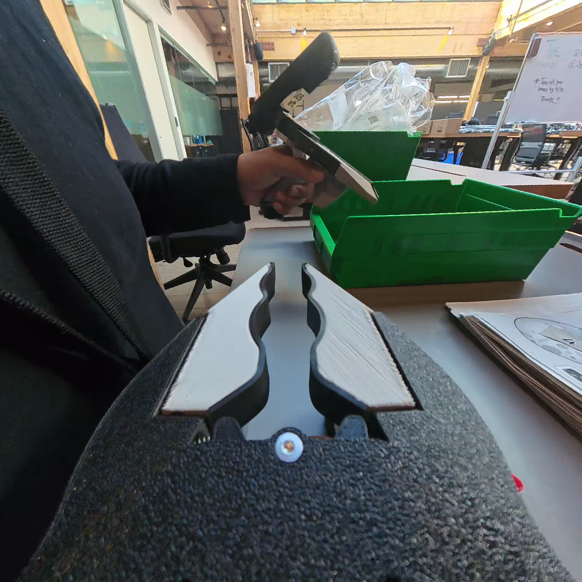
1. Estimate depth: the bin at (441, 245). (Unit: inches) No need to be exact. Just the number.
12
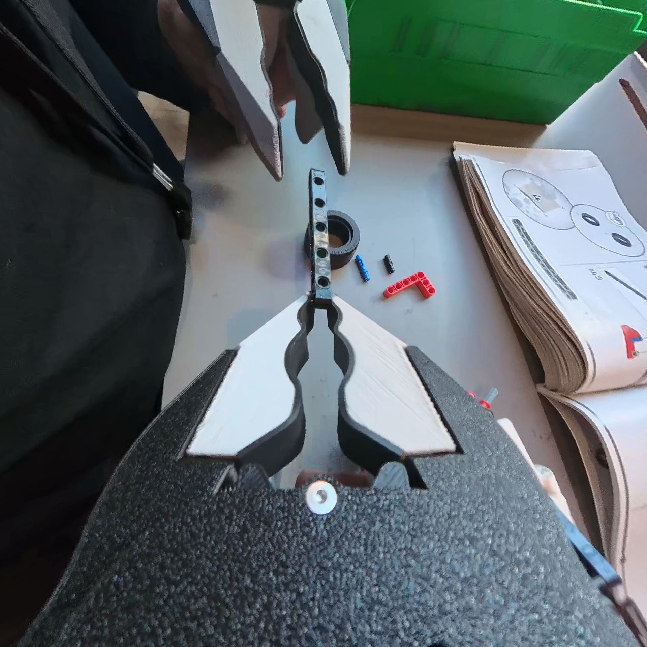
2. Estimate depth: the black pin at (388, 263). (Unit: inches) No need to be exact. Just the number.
9
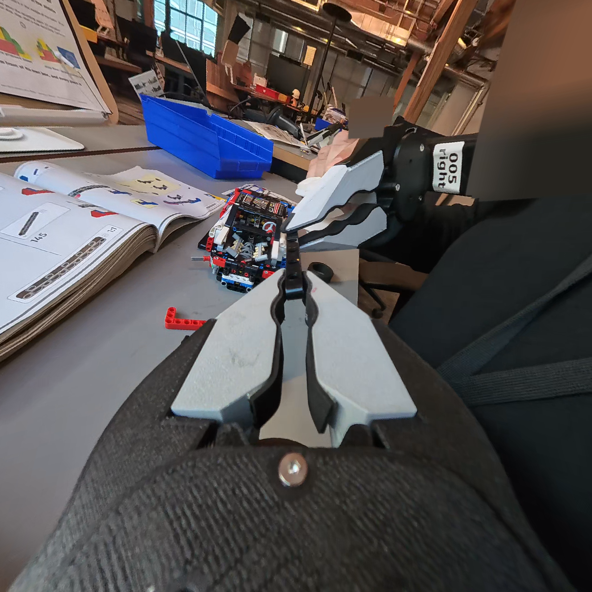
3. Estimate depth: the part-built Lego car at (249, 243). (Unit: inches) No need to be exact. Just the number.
14
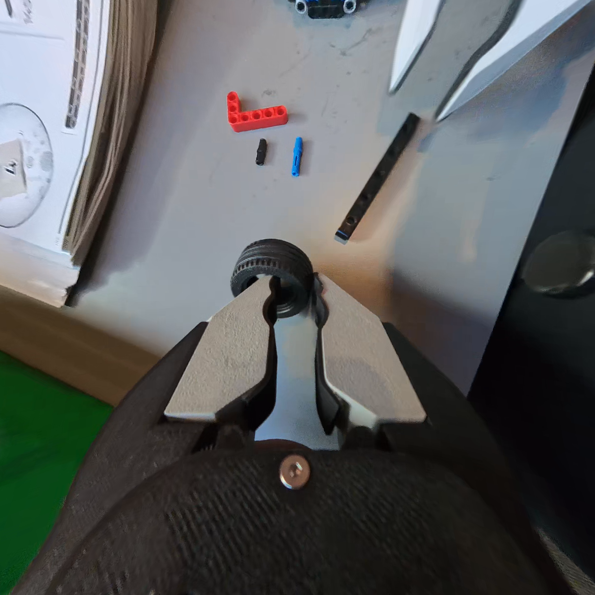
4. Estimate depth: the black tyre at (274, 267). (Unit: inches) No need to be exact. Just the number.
5
